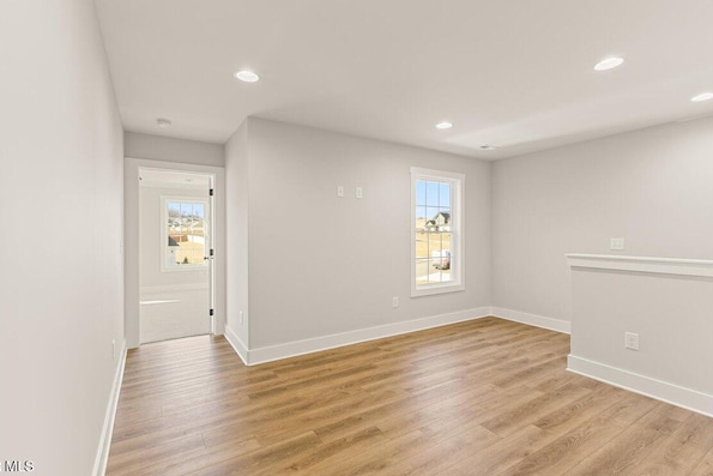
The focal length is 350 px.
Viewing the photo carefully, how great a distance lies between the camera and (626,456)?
2.07 meters

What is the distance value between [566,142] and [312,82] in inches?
138

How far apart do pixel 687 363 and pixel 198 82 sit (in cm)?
423

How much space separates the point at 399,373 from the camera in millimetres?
3234

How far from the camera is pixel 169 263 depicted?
7859mm

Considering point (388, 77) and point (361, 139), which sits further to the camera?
point (361, 139)

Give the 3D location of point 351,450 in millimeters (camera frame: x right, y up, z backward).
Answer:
(-29, -1256, -2100)

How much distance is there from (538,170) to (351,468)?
4.53m

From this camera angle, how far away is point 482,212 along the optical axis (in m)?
5.51

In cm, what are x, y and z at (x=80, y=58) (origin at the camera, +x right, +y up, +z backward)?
(-116, 75, -145)

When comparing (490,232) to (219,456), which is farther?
(490,232)

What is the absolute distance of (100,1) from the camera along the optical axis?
173 centimetres

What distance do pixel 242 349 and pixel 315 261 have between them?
3.85 ft

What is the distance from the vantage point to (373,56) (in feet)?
7.56

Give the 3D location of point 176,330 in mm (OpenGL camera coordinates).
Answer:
(-2408, -1234, -4700)

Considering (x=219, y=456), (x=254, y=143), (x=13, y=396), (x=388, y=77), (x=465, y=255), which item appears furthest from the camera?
(x=465, y=255)

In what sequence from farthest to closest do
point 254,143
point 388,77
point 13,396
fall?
point 254,143
point 388,77
point 13,396

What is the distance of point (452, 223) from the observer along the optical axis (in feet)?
17.5

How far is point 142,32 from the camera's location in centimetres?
199

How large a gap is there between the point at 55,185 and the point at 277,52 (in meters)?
1.61

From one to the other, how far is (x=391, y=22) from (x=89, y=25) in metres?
1.49

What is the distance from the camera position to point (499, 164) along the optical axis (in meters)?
5.52

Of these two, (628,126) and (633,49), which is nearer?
(633,49)
